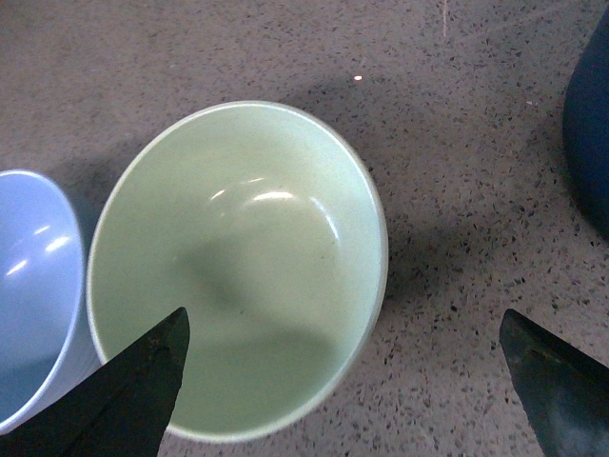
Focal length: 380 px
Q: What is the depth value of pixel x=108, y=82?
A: around 248 millimeters
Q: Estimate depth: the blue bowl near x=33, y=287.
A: around 231 millimeters
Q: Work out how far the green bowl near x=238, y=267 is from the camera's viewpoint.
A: around 192 millimeters
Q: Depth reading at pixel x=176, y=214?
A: around 180 millimeters
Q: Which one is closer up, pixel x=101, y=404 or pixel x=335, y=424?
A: pixel x=101, y=404
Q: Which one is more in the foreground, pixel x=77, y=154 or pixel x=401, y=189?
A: pixel x=401, y=189
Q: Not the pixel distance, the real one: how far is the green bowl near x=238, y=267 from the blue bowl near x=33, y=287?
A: around 140 millimeters
